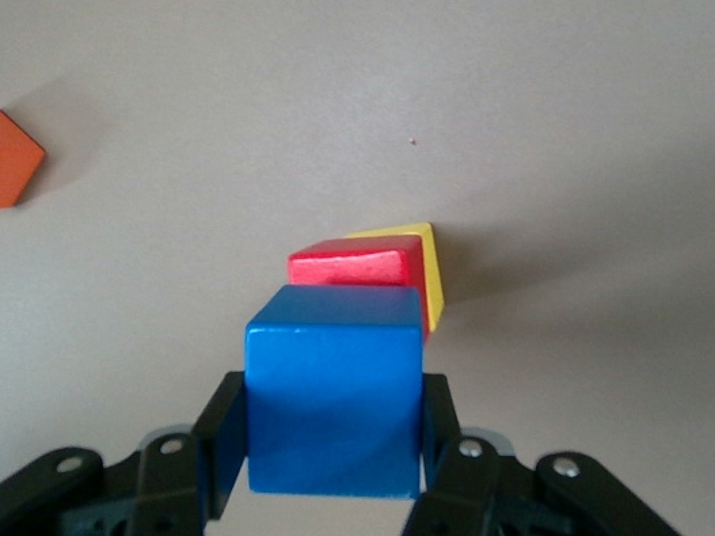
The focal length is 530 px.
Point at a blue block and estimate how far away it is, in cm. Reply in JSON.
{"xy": [333, 365], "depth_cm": 14.2}
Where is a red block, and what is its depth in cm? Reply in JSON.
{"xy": [387, 258], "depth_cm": 18.8}
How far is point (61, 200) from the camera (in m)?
0.345
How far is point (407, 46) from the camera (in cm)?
29.4
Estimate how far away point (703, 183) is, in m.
0.270
